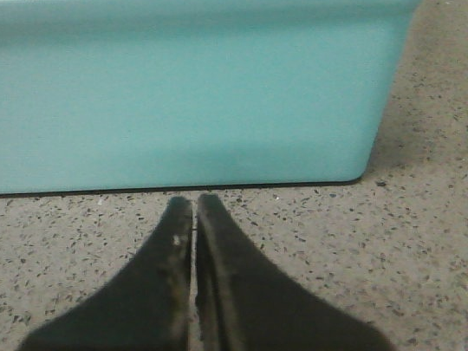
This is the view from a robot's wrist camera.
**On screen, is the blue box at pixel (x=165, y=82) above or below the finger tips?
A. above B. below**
A. above

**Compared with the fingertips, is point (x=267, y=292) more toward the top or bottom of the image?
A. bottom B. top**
A. bottom

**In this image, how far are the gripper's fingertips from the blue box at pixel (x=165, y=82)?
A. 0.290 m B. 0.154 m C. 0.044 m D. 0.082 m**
D. 0.082 m

